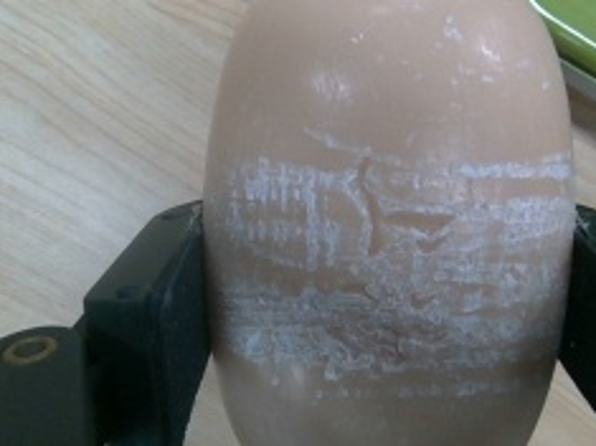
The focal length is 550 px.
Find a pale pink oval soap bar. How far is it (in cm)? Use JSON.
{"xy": [389, 203], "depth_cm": 6.9}
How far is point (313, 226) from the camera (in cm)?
7.1
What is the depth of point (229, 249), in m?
0.078
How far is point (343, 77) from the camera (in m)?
0.067
